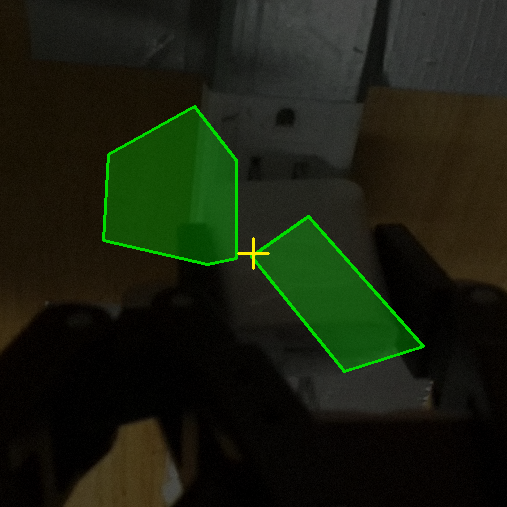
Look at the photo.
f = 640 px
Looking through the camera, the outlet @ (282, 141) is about 180 mm away.
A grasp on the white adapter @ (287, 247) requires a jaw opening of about 39 mm.
